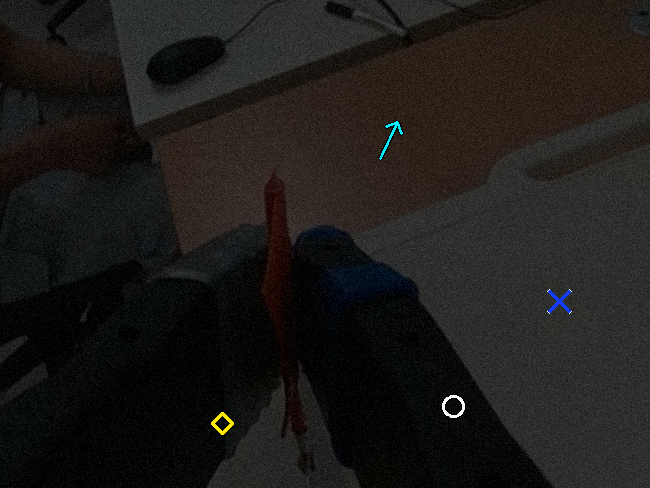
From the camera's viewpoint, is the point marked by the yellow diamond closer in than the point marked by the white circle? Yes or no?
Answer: No
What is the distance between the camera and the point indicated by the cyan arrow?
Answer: 79.1 centimetres
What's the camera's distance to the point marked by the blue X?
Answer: 35.1 centimetres
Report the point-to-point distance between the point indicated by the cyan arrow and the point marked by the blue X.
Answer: 47.0 centimetres
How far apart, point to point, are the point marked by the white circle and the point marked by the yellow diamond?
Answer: 4.3 centimetres
